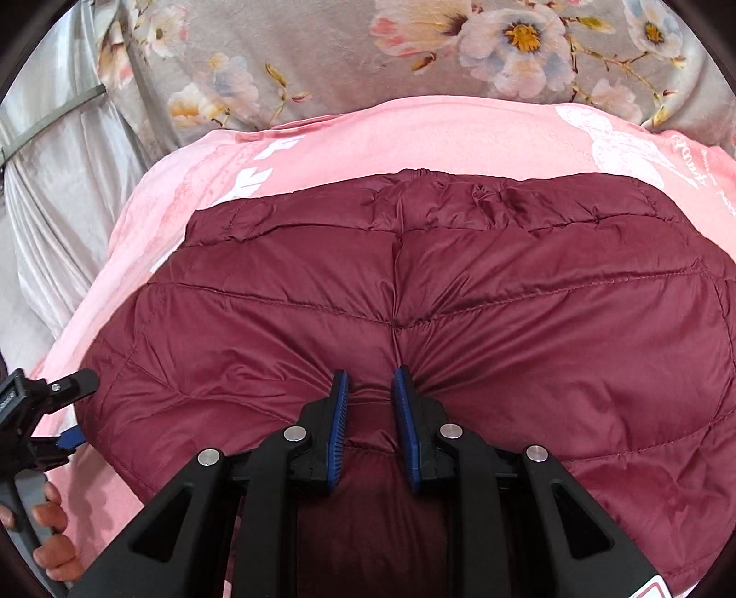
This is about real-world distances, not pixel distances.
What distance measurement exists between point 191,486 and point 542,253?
16.9 centimetres

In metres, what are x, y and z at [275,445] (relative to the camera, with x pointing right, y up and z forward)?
(-0.026, -0.038, 0.069)

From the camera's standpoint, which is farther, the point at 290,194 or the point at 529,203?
the point at 290,194

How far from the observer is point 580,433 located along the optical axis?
0.08 m

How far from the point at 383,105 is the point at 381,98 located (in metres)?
0.02

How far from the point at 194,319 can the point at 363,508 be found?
14.4 centimetres

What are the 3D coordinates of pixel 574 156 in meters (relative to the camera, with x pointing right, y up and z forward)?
(0.248, 0.184, 0.240)

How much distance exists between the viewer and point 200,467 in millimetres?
57

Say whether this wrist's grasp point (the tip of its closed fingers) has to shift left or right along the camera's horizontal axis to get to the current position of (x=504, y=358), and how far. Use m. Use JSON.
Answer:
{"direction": "right", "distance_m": 0.055}

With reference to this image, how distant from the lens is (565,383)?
3.58 inches

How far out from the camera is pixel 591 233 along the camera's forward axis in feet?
0.40

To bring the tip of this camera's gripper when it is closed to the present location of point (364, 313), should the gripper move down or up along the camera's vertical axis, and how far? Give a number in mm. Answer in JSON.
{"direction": "up", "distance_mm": 34}

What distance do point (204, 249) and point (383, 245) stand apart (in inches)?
6.08

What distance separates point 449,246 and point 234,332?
0.13m

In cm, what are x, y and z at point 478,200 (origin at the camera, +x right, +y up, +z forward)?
(7.2, 7.1, 17.0)

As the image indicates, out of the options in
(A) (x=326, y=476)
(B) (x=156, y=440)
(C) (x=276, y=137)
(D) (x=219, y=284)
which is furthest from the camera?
(C) (x=276, y=137)

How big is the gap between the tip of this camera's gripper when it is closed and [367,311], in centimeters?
3.6

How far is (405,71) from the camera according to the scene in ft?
1.23

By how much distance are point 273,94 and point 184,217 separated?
0.32 meters

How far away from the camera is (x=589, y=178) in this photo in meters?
0.15

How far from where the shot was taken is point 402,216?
0.17 meters

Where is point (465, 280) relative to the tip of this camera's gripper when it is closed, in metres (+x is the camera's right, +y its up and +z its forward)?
(0.045, 0.050, 0.000)

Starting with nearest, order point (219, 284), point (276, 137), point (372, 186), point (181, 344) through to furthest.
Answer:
point (181, 344)
point (219, 284)
point (372, 186)
point (276, 137)

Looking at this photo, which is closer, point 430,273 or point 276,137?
point 430,273

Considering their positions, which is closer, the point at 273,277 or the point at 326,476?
the point at 326,476

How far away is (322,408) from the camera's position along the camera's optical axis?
9.1 cm

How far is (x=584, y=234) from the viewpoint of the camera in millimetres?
124
